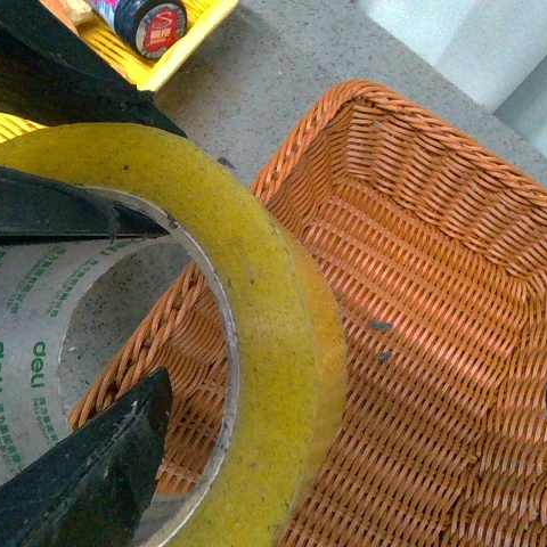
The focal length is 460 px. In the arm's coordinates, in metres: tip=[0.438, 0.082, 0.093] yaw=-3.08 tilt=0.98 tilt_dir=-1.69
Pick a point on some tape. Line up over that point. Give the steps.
Tape: pixel (286, 348)
Where the gripper would land: (346, 383)
Gap right in the image ≈ -0.017 m
Gap up in the image ≈ 0.002 m
Image right, in the arm's axes = (cos(yaw), sin(yaw)) = (cos(-3.08), sin(-3.08)) = (-0.998, -0.062)
Image up, in the arm's axes = (-sin(yaw), cos(yaw)) = (0.062, -0.998)
Move = gap right × image right + gap up × image up = -0.017 × (-0.998, -0.062) + 0.002 × (0.062, -0.998) = (0.017, -0.001) m
New position = tip + move = (0.438, 0.082) + (0.017, -0.001) = (0.455, 0.081) m
Distance to move = √(0.017² + (-0.001)²) = 0.017 m
Lined up already (within 0.02 m)? 0.017 < 0.02, so yes
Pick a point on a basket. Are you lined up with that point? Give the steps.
Basket: pixel (474, 284)
Where the gripper would land: (346, 383)
Gap right in the image ≈ 0.153 m
Gap up in the image ≈ 0.113 m
Image right, in the arm's axes = (cos(yaw), sin(yaw)) = (cos(-3.08), sin(-3.08)) = (-0.998, -0.062)
Image up, in the arm's axes = (-sin(yaw), cos(yaw)) = (0.062, -0.998)
Move = gap right × image right + gap up × image up = 0.153 × (-0.998, -0.062) + 0.113 × (0.062, -0.998) = (-0.146, -0.122) m
New position = tip + move = (0.438, 0.082) + (-0.146, -0.122) = (0.292, -0.040) m
Distance to move = √((-0.146)² + (-0.122)²) = 0.190 m
Lined up (within 0.02 m)? 0.190 ≥ 0.02, so no
